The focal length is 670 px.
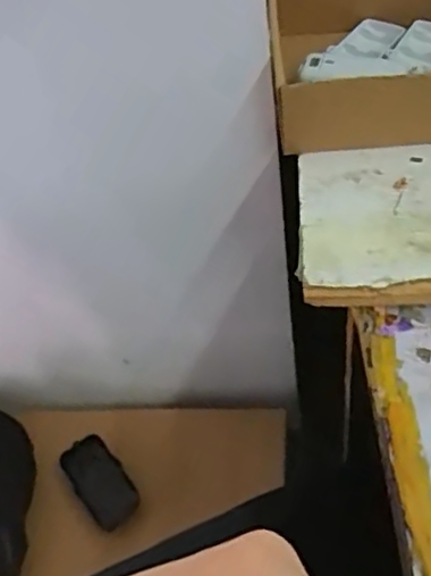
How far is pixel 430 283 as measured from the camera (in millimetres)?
437

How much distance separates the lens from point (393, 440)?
0.405m

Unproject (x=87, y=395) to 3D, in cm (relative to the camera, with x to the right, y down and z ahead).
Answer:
(-15.6, 12.9, 89.2)

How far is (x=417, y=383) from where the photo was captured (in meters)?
0.426

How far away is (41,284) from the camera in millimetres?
728

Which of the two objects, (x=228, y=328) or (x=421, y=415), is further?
(x=228, y=328)

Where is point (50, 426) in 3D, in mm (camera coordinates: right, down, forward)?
(-199, 164, 893)

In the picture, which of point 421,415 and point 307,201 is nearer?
point 421,415

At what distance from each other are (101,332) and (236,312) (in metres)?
0.154

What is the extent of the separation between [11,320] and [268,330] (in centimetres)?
28.3

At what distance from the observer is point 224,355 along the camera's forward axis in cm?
84.0

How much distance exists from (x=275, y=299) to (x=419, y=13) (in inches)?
13.53

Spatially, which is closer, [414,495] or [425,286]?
[414,495]

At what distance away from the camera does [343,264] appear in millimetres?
458

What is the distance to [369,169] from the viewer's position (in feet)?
1.676

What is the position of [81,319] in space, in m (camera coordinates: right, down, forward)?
(-0.146, 0.032, 0.778)

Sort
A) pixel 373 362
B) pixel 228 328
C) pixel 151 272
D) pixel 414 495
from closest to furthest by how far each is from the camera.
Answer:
pixel 414 495 → pixel 373 362 → pixel 151 272 → pixel 228 328

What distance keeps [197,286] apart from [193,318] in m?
0.055

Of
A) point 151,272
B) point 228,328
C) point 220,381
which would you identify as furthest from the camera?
point 220,381

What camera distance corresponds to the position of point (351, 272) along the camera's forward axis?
447 mm

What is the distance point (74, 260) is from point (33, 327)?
4.79 inches

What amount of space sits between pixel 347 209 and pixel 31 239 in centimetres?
33.5

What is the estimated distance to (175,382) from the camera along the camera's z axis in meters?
0.879
